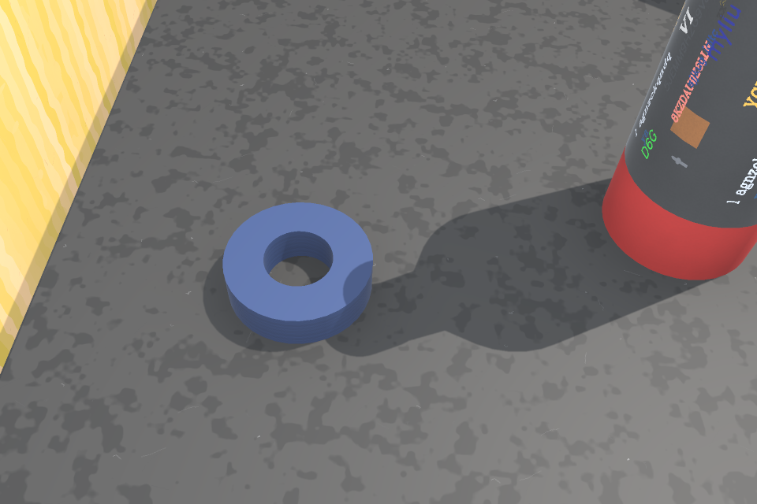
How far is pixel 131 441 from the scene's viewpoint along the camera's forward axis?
0.29 metres

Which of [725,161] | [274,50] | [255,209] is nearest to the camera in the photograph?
[725,161]

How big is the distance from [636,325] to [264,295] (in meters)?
0.17

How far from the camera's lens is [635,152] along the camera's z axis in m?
0.34

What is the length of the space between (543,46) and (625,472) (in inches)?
11.18

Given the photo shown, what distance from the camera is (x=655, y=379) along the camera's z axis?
12.65 inches

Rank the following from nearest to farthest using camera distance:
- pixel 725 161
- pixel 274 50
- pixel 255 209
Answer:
pixel 725 161
pixel 255 209
pixel 274 50

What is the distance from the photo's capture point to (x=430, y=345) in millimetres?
328

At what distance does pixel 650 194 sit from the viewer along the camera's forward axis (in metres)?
0.33

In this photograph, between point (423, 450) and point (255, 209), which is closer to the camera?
point (423, 450)

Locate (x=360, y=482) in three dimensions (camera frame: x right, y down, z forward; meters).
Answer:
(-0.007, 0.092, 0.288)

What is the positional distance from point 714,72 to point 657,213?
7.8cm

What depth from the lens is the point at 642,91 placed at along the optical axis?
44.5 centimetres

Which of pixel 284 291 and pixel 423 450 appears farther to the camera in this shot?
pixel 284 291

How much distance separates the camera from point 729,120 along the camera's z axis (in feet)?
0.93

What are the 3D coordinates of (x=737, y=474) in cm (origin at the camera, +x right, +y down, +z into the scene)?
(14.7, 9.1, 29.6)

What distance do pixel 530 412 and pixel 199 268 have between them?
0.17 m

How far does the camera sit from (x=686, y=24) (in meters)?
0.29

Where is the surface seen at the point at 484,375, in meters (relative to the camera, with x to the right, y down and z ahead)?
(0.047, 0.055, 0.320)

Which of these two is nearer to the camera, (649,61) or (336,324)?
(336,324)

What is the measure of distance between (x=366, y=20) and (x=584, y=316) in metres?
0.25

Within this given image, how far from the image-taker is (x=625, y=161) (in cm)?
34.8

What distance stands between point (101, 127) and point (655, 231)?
0.61 m
